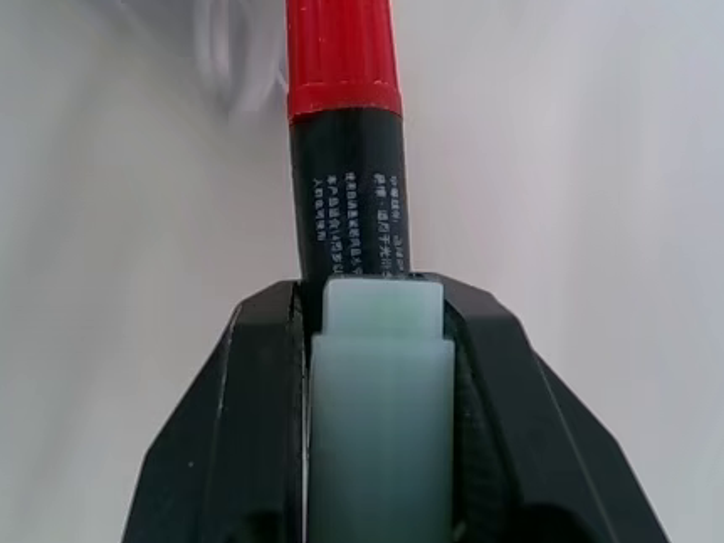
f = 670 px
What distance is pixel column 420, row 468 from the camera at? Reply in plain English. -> Pixel column 420, row 468 has a depth from the camera of 7.1cm.
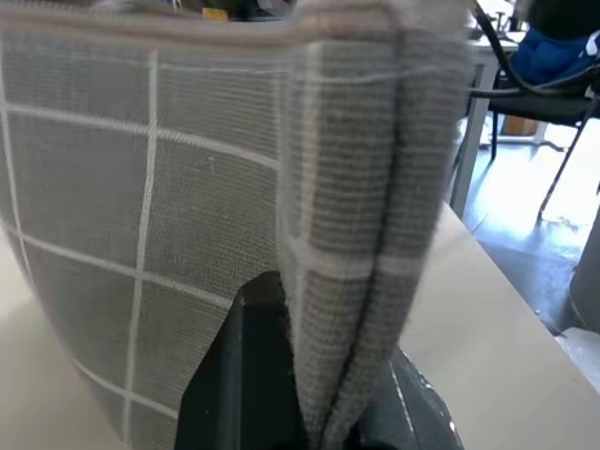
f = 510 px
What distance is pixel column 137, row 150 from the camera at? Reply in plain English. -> Pixel column 137, row 150 has a depth from the camera of 10.3cm.
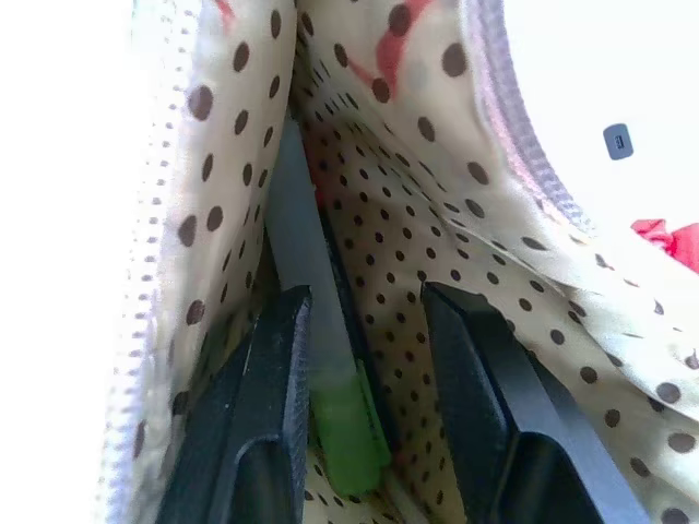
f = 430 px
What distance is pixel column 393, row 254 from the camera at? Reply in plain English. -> Pixel column 393, row 254 has a depth from the camera of 12.2cm.
